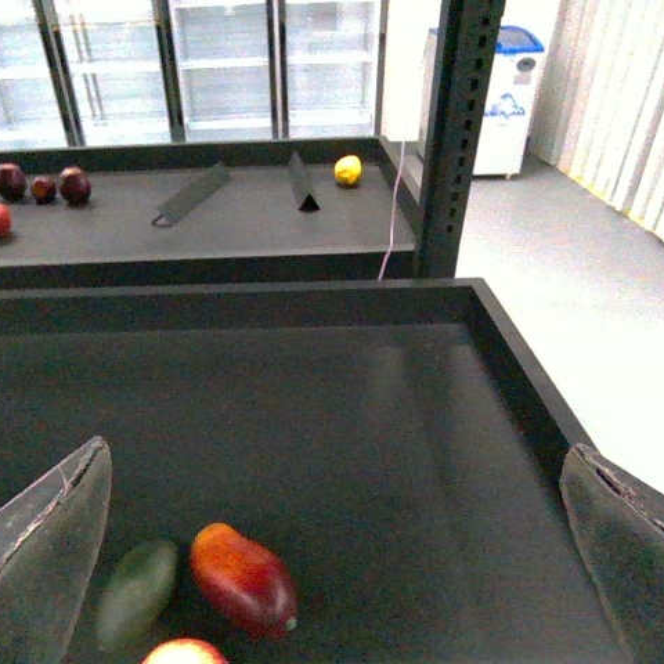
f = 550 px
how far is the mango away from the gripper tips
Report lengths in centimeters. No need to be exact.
40

